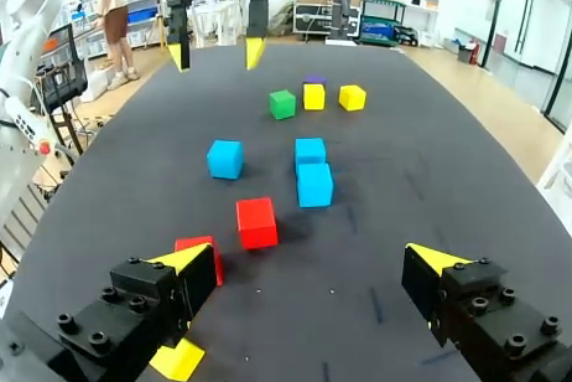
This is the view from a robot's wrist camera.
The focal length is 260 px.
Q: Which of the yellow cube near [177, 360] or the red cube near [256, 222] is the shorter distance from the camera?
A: yellow cube
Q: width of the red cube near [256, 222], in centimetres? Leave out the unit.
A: 2.9
